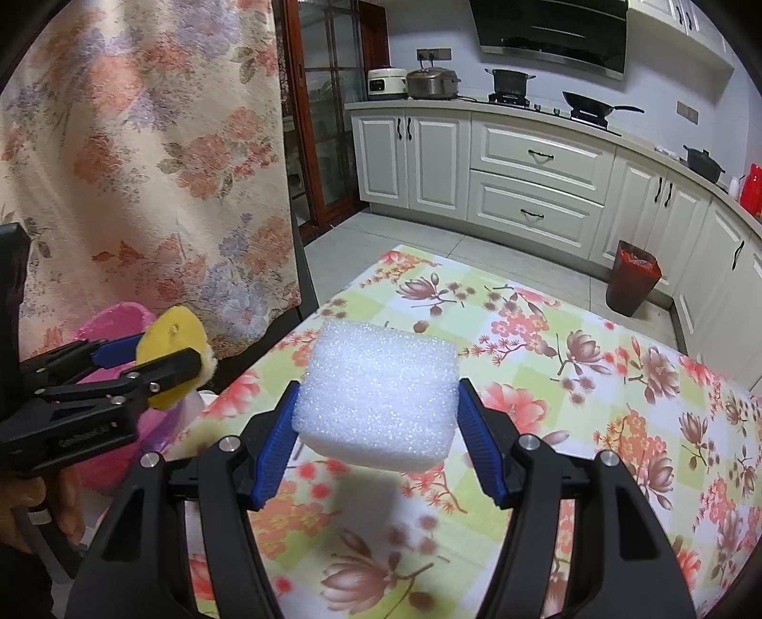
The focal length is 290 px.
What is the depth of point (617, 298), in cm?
107.4
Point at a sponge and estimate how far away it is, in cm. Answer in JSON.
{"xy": [175, 332], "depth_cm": 15.8}
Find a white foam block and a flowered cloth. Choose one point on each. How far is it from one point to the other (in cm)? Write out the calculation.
White foam block: pixel (376, 403), depth ≈ 10.4 cm
Flowered cloth: pixel (350, 540), depth ≈ 16.8 cm
Difference in the image plane ≈ 13.6 cm
Depth difference = 16.8 - 10.4 = 6.4 cm
Total distance = √(difference in the image plane² + depth difference²) = √(13.6² + 6.4²) = 15.0 cm
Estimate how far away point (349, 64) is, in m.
1.495
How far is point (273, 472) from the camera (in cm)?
7.2
